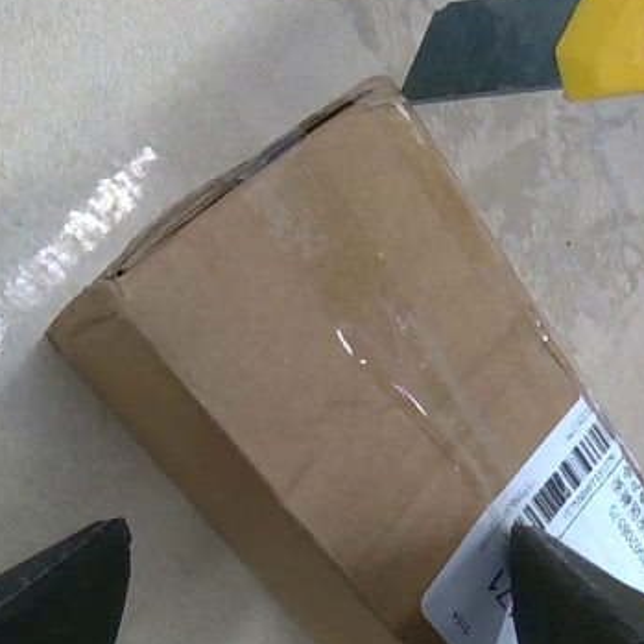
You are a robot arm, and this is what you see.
Operator: If the white label seen at (578, 489) must leave the photo by the nearest side, which way does it travel, left or right?
Robot: Right
Operator: In the camera view, is neither 'the gripper is right of the white label seen at (578, 489)' nor 'the white label seen at (578, 489) is left of the gripper' false?
Robot: No
